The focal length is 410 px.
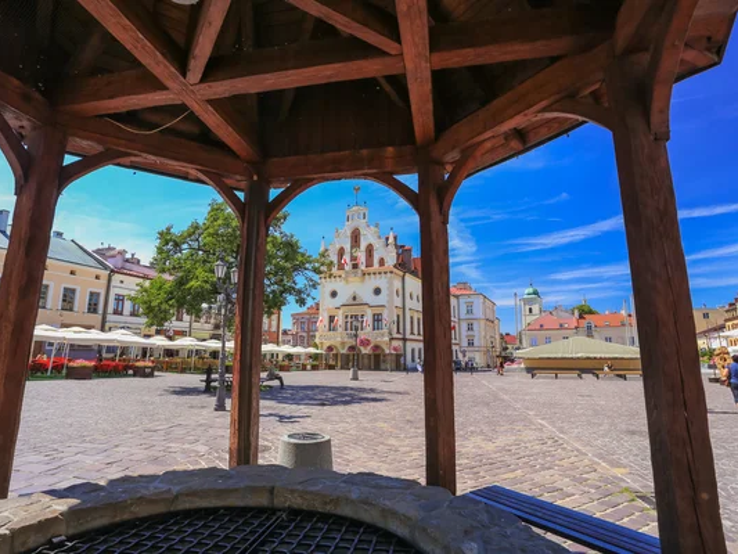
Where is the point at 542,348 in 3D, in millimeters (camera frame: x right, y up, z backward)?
(12181, -5024, -28895)

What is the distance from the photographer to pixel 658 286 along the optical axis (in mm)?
1938

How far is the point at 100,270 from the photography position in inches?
1315

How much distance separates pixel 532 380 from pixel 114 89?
27917 millimetres

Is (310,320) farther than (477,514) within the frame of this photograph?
Yes

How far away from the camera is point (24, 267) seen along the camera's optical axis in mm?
3039

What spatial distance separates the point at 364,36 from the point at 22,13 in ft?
8.99

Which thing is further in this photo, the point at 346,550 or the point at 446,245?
the point at 446,245

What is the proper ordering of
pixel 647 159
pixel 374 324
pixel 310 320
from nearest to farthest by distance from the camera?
pixel 647 159 → pixel 374 324 → pixel 310 320

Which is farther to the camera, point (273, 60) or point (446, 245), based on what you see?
point (446, 245)

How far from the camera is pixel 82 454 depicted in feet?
18.9

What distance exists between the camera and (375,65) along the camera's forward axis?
2723 mm

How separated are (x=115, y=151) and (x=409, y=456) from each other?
5.35 m

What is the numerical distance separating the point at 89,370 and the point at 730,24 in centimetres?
2379

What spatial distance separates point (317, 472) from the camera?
298cm

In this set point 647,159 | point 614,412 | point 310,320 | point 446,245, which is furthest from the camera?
point 310,320

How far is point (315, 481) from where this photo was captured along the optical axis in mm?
2796

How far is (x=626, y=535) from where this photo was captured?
96.7 inches

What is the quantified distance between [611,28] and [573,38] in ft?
0.67

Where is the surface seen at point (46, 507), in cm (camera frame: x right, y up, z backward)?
(-176, -126, -223)

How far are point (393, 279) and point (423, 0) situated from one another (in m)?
43.1

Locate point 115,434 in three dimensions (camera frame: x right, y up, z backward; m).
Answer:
(-4.50, -2.79, -7.27)

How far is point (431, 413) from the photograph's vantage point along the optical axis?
3.56m
